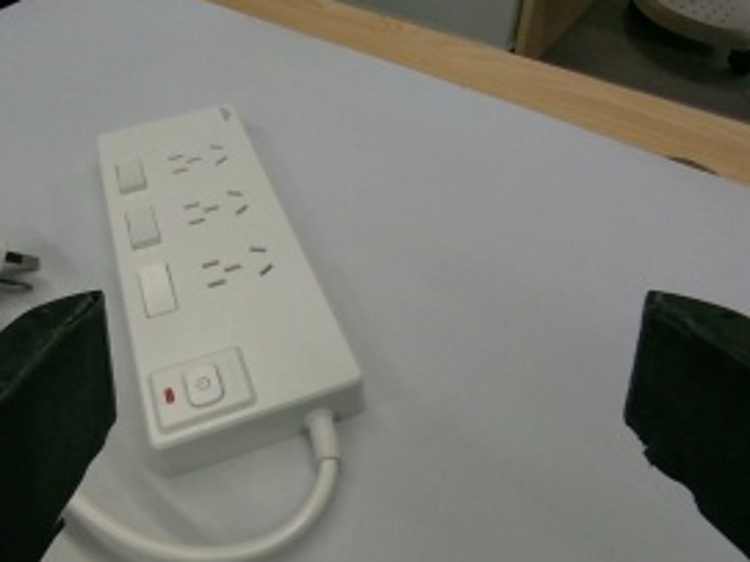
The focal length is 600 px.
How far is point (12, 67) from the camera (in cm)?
46.4
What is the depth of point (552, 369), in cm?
26.1
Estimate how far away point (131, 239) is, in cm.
29.3
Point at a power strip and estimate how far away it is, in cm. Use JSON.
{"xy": [214, 278], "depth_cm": 27.3}
